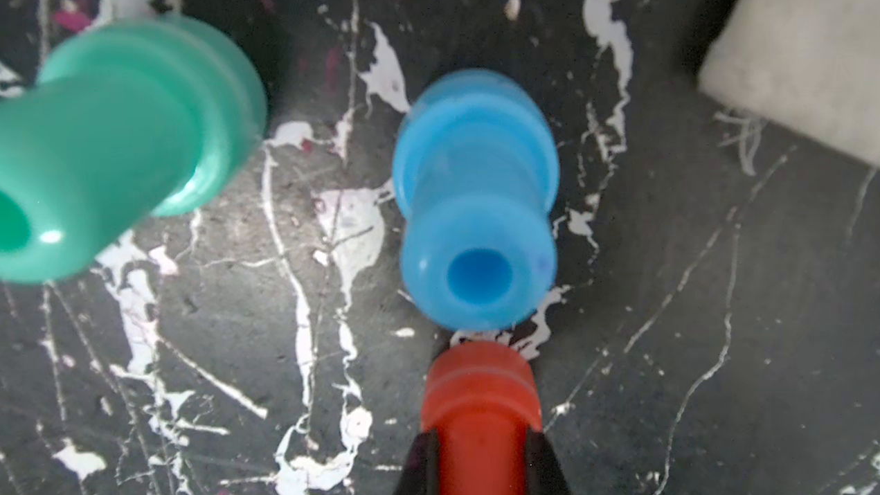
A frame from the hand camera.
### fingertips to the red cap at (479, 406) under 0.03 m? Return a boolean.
true

